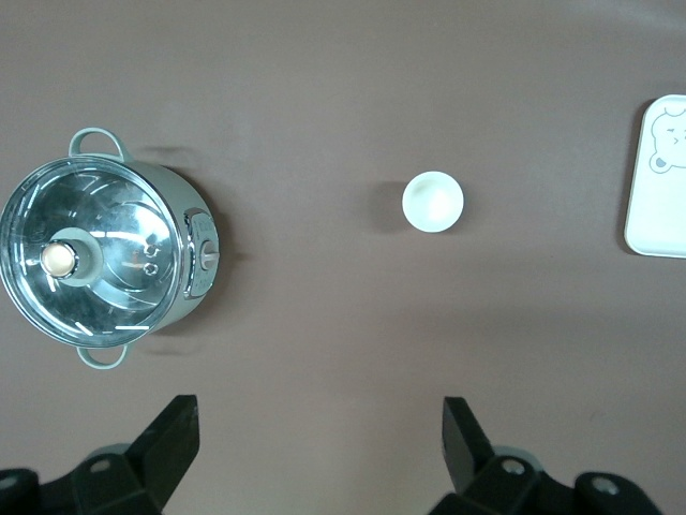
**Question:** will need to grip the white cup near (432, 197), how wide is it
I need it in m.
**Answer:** About 0.078 meters, judging by the image.

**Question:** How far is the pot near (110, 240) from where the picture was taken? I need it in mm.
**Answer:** 557 millimeters from the camera.

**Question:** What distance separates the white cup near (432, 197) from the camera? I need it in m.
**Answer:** Depth: 0.550 meters.

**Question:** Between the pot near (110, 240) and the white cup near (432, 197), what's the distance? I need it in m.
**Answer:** It comes to 0.435 meters.

